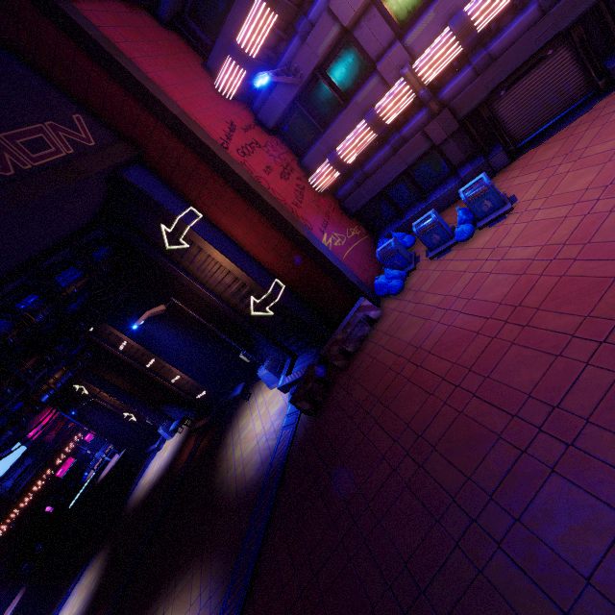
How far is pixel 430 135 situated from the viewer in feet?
35.1

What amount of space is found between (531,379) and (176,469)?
57.8ft

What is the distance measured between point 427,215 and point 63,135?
36.1ft

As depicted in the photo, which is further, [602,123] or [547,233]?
[602,123]

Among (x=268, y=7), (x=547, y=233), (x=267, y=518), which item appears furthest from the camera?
(x=268, y=7)

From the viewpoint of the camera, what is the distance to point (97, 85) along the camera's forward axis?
8805mm

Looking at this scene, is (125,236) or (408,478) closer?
(408,478)

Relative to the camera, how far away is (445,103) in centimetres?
1037

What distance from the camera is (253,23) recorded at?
31.5 ft

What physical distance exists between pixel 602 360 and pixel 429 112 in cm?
956

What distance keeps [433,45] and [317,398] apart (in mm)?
11184

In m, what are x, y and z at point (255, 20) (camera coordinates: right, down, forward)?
(-1.62, -8.90, 9.54)

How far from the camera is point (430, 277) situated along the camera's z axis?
10.0 metres

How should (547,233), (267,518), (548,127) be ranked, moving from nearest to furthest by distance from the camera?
(547,233)
(267,518)
(548,127)

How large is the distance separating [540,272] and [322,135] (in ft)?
29.4

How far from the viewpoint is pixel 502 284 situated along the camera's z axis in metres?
7.46

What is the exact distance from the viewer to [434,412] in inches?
259

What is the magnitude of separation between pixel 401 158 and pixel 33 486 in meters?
56.0

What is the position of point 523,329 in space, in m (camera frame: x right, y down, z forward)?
(4.39, 0.44, 6.26)

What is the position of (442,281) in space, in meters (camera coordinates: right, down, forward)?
(4.13, -0.81, 9.40)

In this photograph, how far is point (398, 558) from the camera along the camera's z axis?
5250 millimetres

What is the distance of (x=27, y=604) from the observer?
2244 centimetres

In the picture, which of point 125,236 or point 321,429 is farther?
point 125,236
